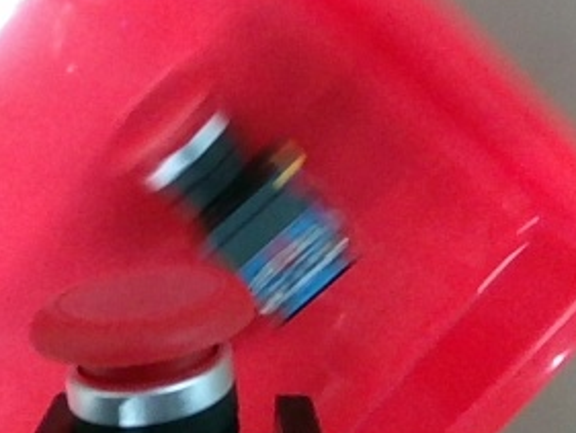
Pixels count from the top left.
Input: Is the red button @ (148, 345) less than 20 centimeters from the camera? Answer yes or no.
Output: yes
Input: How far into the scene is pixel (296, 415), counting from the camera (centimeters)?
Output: approximately 15.4 centimeters
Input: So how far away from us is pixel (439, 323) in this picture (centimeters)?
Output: approximately 29.3 centimeters
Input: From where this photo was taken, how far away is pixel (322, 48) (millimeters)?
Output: approximately 257 millimeters
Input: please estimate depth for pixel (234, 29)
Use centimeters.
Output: approximately 25.0 centimeters
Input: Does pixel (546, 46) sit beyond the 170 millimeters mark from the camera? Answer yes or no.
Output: yes
